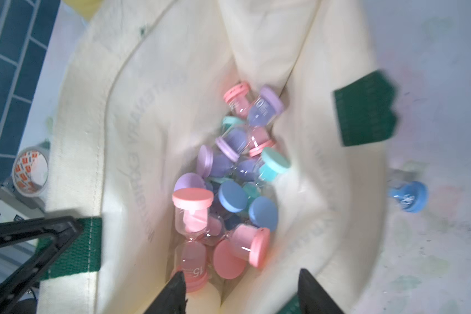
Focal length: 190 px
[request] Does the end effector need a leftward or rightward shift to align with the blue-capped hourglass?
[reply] right
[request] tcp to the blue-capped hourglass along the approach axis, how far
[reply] 165 mm
